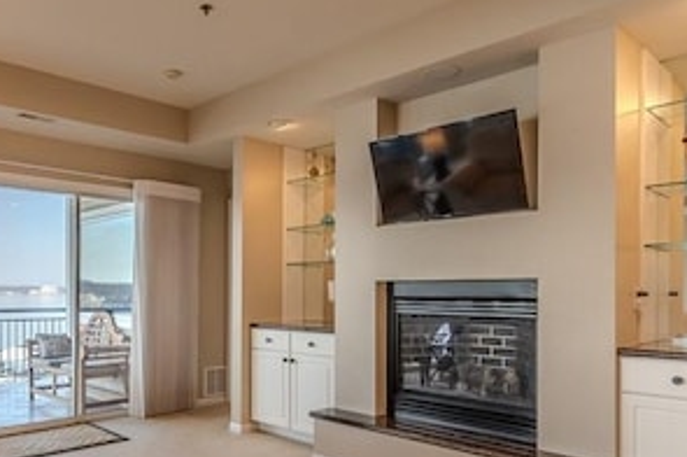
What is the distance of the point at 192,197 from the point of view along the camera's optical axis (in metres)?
5.51

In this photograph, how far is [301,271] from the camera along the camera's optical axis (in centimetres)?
518

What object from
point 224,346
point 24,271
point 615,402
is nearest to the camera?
point 615,402

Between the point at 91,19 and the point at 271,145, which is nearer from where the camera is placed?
the point at 91,19

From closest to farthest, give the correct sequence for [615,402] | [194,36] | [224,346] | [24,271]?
[615,402], [194,36], [24,271], [224,346]

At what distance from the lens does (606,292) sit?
9.87 feet

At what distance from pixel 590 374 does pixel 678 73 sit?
176cm

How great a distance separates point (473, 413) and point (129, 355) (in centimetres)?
308

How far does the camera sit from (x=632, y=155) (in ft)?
10.5

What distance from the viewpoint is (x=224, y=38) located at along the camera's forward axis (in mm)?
3652

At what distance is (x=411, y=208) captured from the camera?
12.2 feet

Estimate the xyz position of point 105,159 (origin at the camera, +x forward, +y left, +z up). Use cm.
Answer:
(492, 206, 58)

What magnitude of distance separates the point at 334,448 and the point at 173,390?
81.5 inches

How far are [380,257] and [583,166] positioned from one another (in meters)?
1.27

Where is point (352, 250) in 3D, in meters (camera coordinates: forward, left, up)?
(4.02, -0.02, -0.17)

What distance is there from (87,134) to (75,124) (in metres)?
0.28

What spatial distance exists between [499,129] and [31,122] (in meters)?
3.20

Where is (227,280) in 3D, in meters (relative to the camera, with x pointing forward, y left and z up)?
(5.90, 1.22, -0.55)

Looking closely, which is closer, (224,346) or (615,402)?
(615,402)

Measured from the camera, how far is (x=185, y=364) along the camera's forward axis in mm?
5263

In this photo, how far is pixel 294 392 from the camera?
4.33m

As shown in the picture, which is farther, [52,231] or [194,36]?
[52,231]

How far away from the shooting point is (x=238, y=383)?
14.9ft
